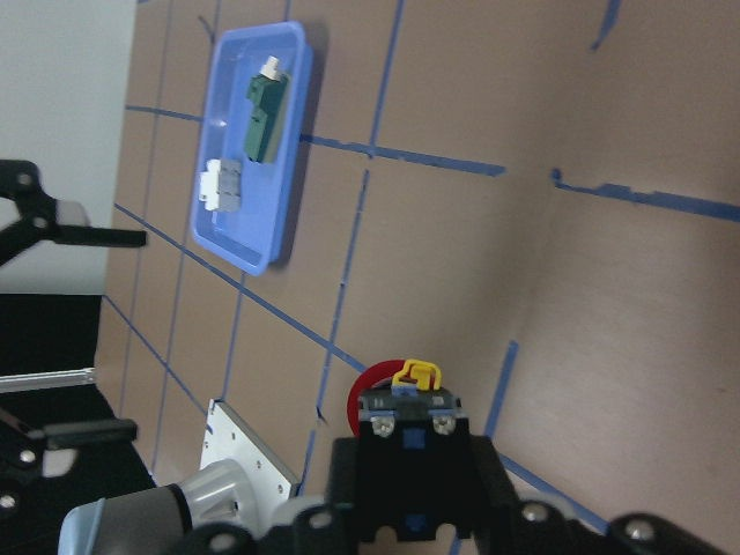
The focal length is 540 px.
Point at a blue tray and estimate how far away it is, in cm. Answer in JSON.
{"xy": [245, 236], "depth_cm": 81.3}
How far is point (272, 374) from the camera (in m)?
0.75
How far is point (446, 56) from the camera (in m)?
0.52
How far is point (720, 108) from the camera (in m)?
0.34
